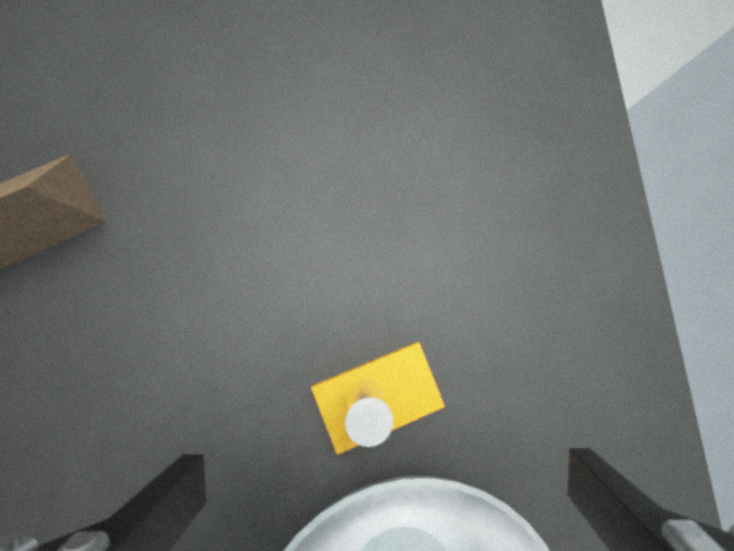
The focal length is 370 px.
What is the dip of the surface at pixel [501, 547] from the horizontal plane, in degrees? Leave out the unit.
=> 51
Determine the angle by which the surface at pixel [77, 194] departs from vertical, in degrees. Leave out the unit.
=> 0
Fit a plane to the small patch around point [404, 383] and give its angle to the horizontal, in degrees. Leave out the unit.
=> 0
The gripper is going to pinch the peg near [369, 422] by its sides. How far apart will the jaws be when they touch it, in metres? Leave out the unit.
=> 0.020
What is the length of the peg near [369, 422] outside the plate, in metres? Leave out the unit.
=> 0.053
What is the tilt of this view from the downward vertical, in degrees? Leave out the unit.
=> 8
